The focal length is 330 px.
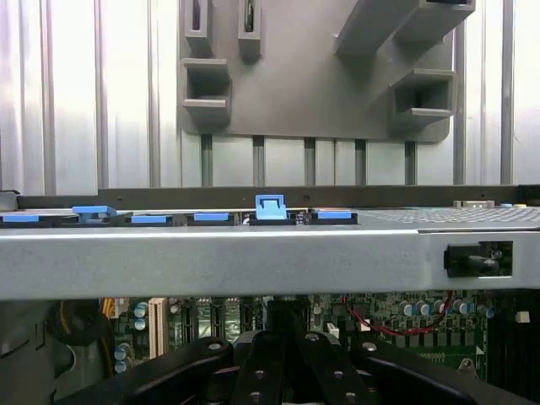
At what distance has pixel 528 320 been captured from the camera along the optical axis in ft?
0.760

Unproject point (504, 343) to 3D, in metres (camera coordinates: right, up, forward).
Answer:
(0.175, -0.102, 0.244)

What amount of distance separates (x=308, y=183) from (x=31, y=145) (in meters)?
0.213

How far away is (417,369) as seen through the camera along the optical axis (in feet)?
0.291

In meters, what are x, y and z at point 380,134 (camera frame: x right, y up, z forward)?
(0.087, 0.056, 0.257)

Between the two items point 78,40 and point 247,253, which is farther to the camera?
point 78,40

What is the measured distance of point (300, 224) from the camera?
0.107 m

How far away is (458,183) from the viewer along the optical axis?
0.264m

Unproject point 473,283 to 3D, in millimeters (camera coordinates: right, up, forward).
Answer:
(57, -22, 92)

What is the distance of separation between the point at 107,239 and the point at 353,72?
228 millimetres

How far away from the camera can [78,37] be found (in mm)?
251

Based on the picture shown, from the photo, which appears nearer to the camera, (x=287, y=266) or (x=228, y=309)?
(x=287, y=266)

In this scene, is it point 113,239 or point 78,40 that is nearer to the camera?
point 113,239

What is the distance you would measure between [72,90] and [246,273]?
0.243 metres

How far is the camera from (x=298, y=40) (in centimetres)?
25.1

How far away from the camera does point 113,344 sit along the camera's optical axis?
23.4 centimetres

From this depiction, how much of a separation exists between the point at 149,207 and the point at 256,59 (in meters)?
0.136

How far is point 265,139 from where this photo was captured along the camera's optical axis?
257 mm

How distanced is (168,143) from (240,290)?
0.640ft

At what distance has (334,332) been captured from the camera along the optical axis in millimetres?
228

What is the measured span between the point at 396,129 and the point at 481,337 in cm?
16.9
